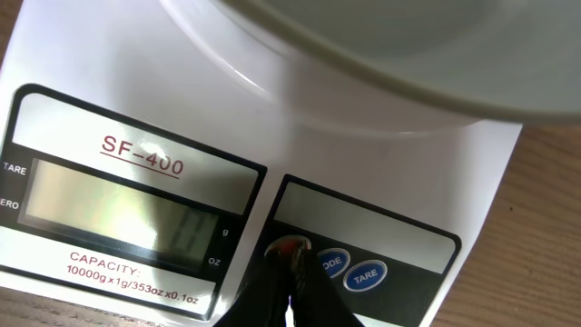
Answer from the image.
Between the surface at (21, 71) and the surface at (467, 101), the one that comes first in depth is the surface at (21, 71).
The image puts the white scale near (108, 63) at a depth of 8 centimeters.
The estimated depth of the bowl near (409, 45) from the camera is 10 centimeters.
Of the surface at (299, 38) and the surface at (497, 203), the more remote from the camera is the surface at (497, 203).
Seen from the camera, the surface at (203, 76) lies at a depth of 8 centimeters.
